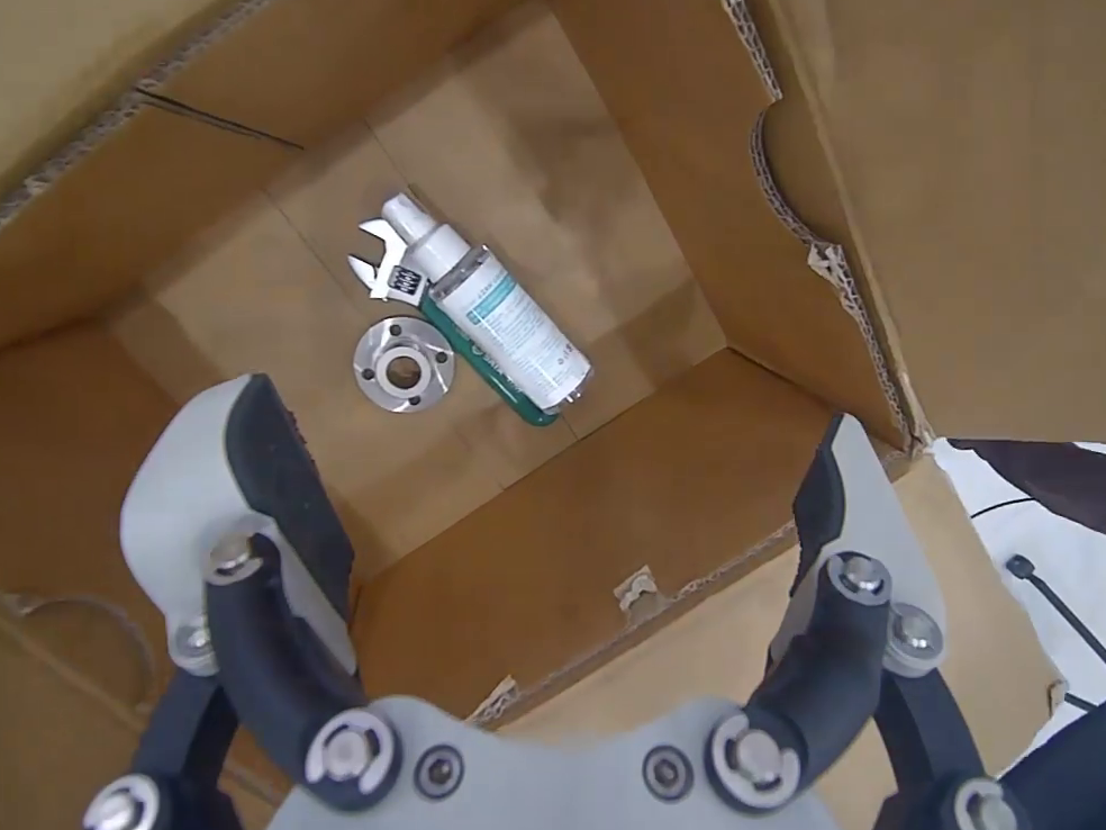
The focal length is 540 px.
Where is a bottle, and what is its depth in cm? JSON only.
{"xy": [471, 287], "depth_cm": 26.4}
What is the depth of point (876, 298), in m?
0.18
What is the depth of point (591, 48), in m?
0.25
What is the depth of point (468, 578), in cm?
29.2
